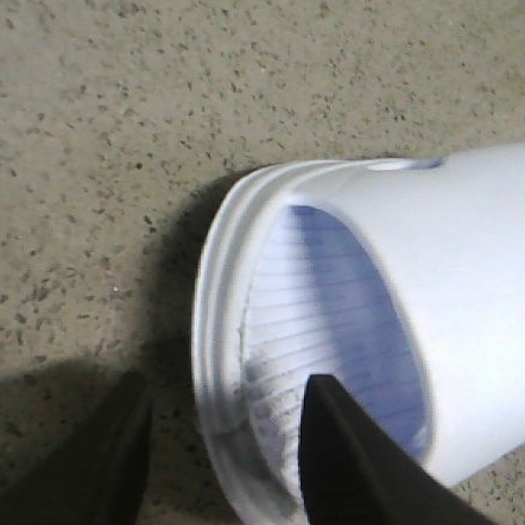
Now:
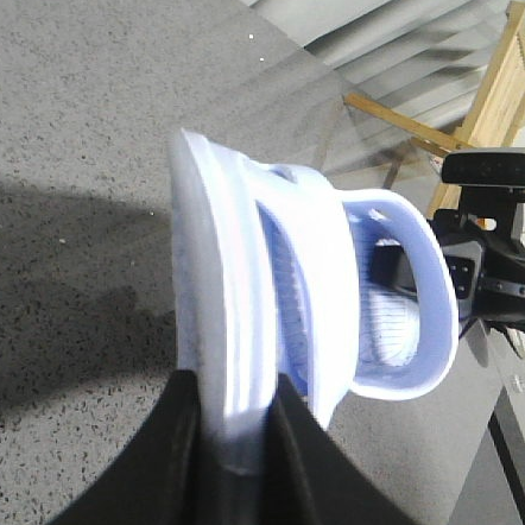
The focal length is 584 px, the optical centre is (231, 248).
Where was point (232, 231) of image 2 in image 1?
moved
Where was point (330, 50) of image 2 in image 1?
out of view
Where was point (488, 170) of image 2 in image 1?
out of view
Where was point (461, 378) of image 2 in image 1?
out of view
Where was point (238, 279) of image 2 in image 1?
moved
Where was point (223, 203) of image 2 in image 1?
moved
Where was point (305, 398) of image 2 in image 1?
moved
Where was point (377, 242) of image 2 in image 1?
out of view
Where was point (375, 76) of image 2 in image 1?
out of view
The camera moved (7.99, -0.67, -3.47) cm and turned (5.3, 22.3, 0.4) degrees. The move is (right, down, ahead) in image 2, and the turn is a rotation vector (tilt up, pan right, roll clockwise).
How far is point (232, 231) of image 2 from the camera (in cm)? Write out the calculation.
Same point in image 1: it moved, so can't triangulate
Depth ~ 10.9 cm
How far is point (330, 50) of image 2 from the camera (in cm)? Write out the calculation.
Same point in image 1: out of view, so can't triangulate
Depth ~ 91.9 cm
